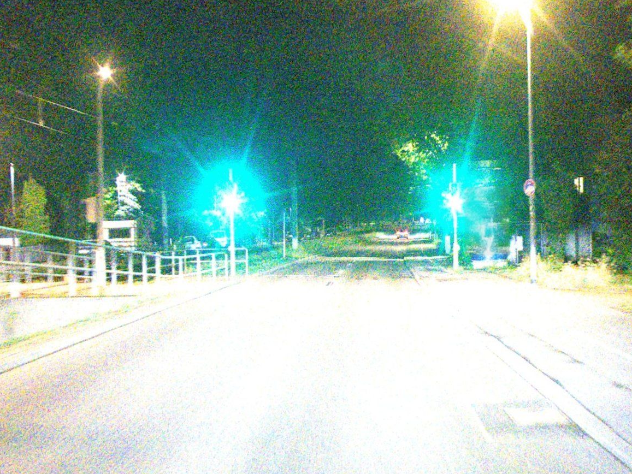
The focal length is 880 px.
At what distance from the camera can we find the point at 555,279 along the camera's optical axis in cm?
2313

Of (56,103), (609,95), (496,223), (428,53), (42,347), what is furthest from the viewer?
(609,95)

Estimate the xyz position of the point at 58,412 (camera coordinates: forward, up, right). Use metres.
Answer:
(7.80, -1.45, -2.22)

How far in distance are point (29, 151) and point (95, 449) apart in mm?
38389

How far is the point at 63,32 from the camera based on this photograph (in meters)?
42.7

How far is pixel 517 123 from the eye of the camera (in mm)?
52007

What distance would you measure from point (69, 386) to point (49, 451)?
278 centimetres

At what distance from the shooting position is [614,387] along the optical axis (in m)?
8.41

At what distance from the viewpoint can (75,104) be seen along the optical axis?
42.9 m

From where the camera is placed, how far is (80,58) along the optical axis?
4304 cm

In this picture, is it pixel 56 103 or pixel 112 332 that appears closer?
pixel 112 332

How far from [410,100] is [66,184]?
22186 mm

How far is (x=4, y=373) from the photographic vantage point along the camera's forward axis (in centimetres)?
998

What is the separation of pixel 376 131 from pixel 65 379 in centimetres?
4655

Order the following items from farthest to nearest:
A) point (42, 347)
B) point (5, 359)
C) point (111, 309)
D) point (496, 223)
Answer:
point (496, 223)
point (111, 309)
point (42, 347)
point (5, 359)

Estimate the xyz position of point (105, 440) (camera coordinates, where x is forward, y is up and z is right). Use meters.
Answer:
(6.73, -1.46, -1.57)

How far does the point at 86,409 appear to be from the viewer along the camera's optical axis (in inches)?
310

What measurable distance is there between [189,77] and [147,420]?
60.9 metres

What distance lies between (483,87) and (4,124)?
84.2ft

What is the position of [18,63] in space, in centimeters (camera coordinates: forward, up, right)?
(4356, 799, -1434)

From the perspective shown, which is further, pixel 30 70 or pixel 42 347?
pixel 30 70

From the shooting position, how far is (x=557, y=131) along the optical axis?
5626 centimetres

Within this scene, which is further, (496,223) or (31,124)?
(31,124)
